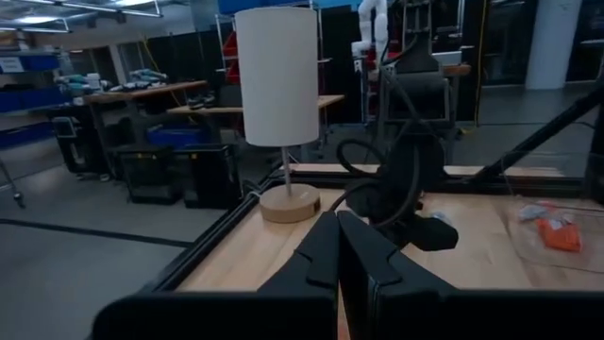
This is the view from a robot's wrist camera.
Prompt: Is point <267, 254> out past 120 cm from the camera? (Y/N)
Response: N.

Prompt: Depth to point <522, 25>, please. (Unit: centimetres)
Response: Approximately 423.5 cm.

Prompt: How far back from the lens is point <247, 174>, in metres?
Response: Approximately 3.057 m.

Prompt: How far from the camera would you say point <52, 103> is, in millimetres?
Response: Approximately 3476 mm.

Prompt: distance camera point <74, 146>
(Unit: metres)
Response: Approximately 3.446 m.

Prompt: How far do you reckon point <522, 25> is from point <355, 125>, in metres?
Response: Approximately 2.870 m.

